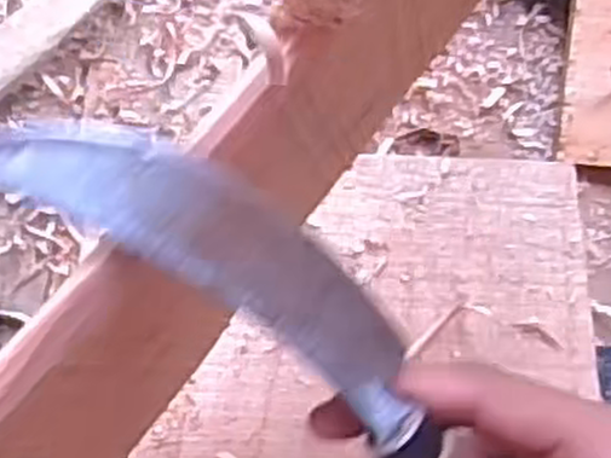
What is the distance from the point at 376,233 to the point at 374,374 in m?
0.166

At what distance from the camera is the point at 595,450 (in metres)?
0.223

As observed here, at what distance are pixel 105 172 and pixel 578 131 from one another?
1.313ft

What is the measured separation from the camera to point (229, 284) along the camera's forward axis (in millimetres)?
202

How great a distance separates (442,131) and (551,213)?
16.6 cm

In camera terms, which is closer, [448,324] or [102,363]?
[102,363]

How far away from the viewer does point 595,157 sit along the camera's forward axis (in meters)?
0.538

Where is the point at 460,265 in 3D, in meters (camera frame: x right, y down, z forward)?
(0.062, 0.015, 0.384)

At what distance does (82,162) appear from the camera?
186mm

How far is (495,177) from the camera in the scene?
39.9 centimetres

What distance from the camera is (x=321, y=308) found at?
21.2 cm

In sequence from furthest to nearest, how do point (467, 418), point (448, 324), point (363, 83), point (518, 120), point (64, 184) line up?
point (518, 120)
point (448, 324)
point (363, 83)
point (467, 418)
point (64, 184)

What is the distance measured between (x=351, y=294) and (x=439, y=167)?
0.192m

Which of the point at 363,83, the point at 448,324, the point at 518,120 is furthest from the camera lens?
the point at 518,120

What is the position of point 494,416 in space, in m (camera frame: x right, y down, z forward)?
(0.045, 0.045, 0.225)

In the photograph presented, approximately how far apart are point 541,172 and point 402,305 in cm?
8.7

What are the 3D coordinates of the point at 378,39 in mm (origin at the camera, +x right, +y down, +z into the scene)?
(18, -48, 243)

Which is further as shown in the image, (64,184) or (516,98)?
(516,98)

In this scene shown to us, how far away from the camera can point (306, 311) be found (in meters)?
0.210

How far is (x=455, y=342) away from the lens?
36.9cm

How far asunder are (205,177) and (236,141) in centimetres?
1.2

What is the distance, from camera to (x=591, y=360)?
374 mm
